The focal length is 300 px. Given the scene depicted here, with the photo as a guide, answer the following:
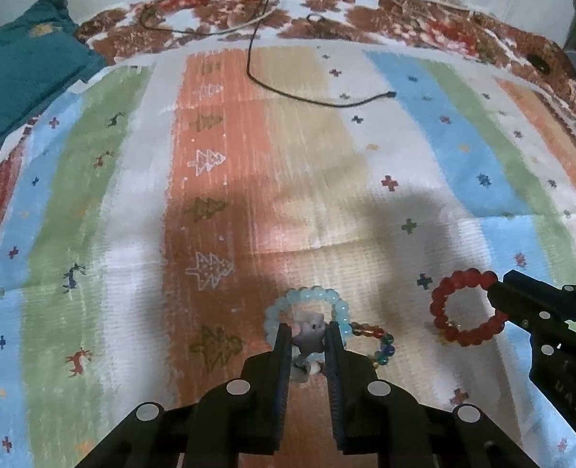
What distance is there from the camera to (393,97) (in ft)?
1.26

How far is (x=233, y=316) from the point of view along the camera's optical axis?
0.735 feet

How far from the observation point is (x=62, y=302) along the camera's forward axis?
21.7cm

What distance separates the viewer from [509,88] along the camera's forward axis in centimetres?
48.4

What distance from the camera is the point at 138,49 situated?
0.47 m

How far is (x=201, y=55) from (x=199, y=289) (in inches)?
16.14

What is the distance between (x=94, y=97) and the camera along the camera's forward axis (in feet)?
1.23

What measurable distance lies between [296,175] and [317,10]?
20.24 inches

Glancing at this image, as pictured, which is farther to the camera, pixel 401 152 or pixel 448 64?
pixel 448 64

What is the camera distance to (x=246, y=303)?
9.10 inches

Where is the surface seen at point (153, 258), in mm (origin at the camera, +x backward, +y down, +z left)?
(-243, 19, 120)

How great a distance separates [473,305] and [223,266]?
233mm

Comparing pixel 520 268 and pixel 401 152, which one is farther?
pixel 401 152

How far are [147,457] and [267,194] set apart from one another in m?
0.26

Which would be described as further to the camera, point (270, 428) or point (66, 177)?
point (66, 177)

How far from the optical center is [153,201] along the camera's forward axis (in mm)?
274

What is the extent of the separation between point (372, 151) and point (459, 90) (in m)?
0.30

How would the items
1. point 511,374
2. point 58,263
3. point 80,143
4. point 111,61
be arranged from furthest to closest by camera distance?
point 111,61 → point 80,143 → point 58,263 → point 511,374

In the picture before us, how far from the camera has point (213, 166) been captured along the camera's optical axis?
0.986 feet

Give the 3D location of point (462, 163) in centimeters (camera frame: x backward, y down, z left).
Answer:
(-32.3, -9.6, -22.1)

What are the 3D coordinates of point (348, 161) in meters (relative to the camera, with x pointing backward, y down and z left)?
(-0.311, -0.079, -0.066)

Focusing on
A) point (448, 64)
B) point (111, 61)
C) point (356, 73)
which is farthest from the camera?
point (448, 64)

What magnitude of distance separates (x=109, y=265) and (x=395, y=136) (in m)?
0.35
